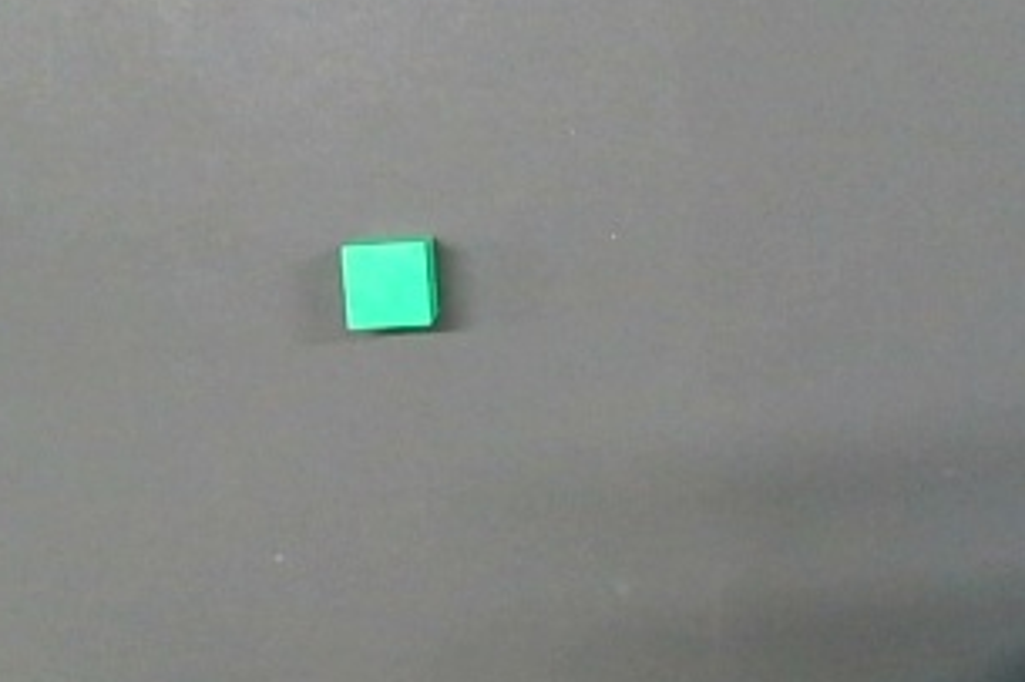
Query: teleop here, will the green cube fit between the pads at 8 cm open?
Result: Yes.
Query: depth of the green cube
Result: Estimated at 54.8 cm.
